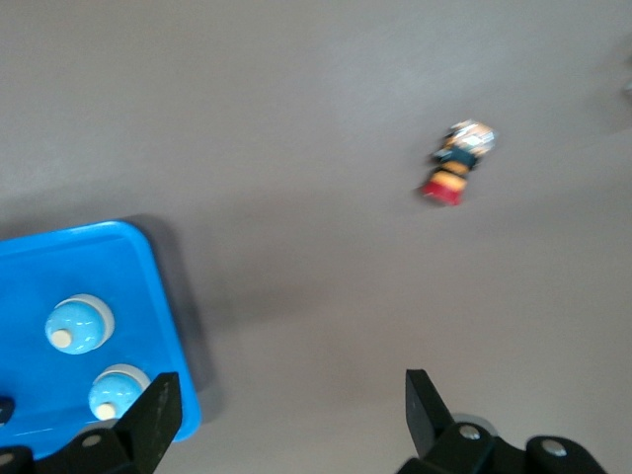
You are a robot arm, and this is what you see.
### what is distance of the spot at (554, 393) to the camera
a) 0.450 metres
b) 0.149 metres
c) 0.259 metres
a

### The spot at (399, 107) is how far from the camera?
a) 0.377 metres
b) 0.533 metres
a

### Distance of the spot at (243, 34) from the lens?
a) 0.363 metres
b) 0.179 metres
a

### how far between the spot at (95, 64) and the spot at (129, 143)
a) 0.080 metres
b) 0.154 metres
a

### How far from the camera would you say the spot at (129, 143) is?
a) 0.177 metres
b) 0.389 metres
b

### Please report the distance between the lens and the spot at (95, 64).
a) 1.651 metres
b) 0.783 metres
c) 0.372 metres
c

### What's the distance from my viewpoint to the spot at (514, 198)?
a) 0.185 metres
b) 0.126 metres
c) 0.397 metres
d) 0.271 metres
c

